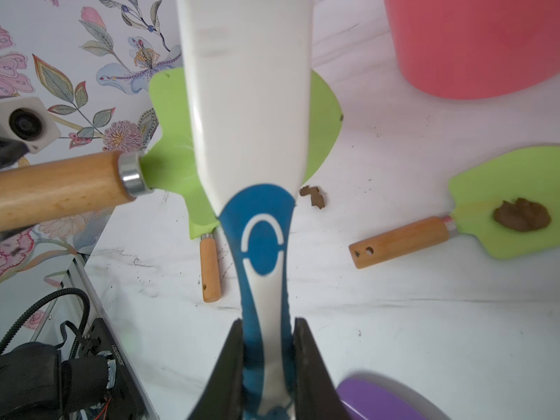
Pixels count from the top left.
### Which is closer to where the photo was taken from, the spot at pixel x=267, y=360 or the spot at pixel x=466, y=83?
the spot at pixel x=267, y=360

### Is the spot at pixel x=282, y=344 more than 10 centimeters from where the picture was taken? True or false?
false

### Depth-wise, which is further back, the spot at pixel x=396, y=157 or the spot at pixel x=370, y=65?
the spot at pixel x=370, y=65

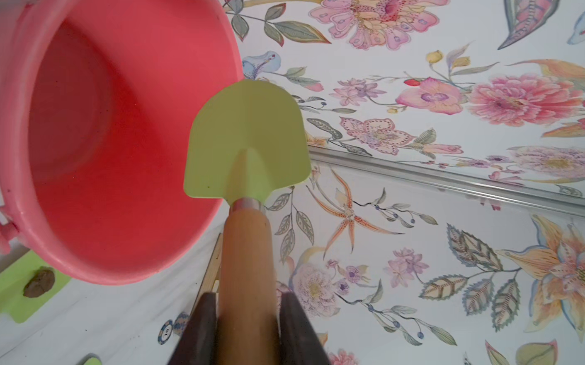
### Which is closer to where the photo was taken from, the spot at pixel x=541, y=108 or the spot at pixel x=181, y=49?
the spot at pixel x=181, y=49

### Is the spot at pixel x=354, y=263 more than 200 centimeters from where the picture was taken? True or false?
false

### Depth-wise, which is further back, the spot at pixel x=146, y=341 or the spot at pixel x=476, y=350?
the spot at pixel x=476, y=350

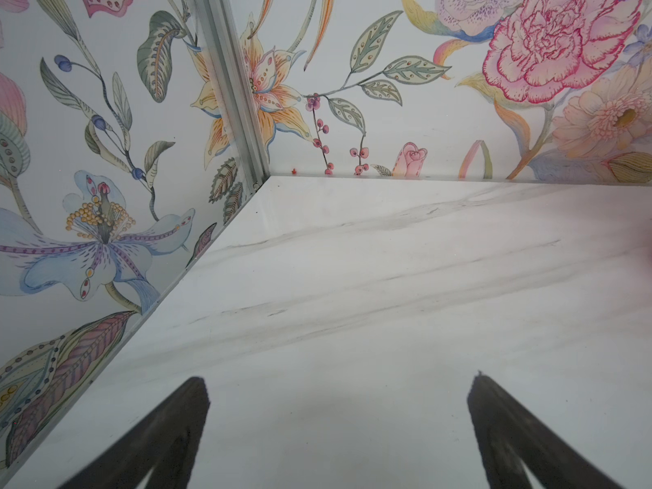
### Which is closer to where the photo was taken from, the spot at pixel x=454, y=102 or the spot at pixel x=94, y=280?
the spot at pixel x=94, y=280

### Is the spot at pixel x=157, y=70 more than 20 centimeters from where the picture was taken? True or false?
true

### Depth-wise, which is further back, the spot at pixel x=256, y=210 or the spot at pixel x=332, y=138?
the spot at pixel x=332, y=138

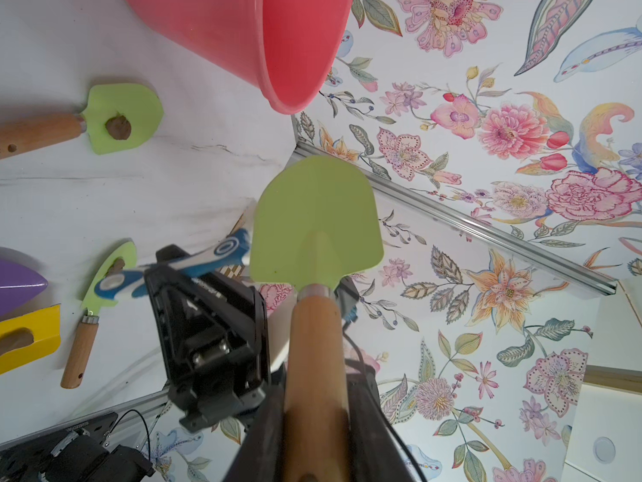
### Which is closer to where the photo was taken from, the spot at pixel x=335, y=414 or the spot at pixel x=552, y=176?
the spot at pixel x=335, y=414

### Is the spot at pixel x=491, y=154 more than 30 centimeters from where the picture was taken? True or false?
true

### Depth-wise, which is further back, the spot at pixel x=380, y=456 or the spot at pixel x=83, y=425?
the spot at pixel x=83, y=425

